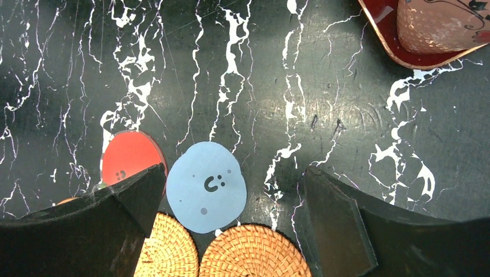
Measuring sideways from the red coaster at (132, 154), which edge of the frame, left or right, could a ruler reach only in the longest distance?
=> Right.
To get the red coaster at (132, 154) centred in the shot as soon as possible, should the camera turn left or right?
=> Left.
